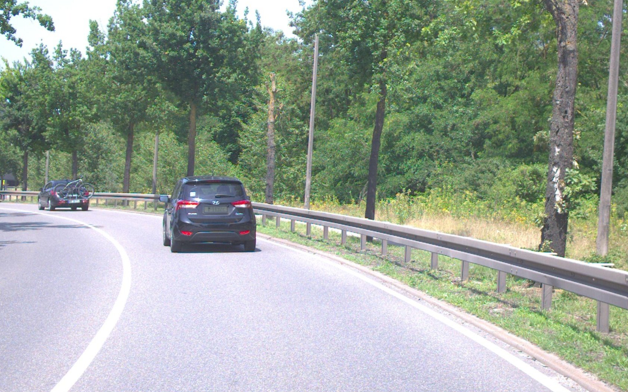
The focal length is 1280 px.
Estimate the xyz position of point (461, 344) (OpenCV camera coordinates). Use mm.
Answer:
(1397, 1404, 12178)

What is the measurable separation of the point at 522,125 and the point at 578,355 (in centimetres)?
4133

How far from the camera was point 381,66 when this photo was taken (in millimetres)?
27252

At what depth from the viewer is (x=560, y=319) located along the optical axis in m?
13.5

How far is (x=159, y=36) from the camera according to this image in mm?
51739

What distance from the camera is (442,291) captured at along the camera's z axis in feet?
55.0

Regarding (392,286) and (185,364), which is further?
(392,286)

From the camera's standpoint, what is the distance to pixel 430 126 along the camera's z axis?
192ft

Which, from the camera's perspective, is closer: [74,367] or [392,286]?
[74,367]

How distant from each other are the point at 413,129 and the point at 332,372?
158 feet

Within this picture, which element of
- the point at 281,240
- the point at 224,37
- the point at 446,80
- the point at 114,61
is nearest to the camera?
the point at 281,240

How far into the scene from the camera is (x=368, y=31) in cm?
2647

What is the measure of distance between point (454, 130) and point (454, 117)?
81cm

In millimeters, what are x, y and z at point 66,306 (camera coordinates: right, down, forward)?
(-3097, 1369, 16059)

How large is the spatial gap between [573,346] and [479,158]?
43.6 meters

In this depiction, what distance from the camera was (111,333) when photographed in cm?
1316

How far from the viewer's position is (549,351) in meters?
11.3

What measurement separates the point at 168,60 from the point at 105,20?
1511cm

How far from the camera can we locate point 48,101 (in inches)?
2954

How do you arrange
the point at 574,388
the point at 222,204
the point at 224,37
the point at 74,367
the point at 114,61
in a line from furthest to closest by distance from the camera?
the point at 114,61 > the point at 224,37 > the point at 222,204 > the point at 74,367 > the point at 574,388

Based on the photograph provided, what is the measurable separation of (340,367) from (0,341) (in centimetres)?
373

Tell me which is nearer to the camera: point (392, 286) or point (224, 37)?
point (392, 286)

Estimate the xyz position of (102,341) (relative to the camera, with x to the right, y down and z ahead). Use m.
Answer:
(-2.07, 1.42, 12.58)
